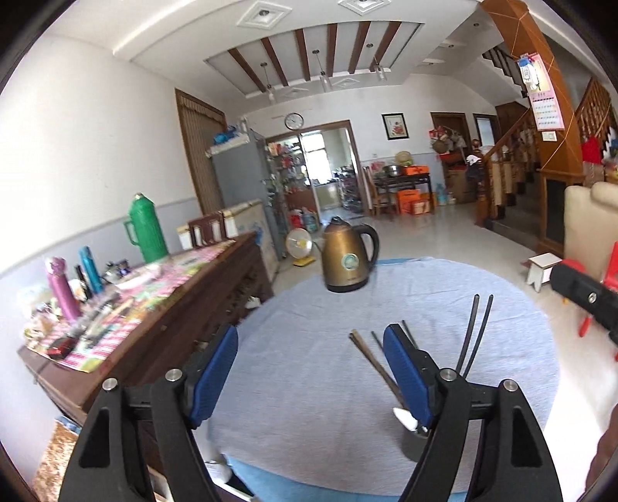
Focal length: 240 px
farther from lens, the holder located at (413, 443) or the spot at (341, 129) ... the spot at (341, 129)
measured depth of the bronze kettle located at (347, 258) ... 724 millimeters
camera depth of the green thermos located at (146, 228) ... 835 millimeters
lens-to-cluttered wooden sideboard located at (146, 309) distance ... 451 millimeters
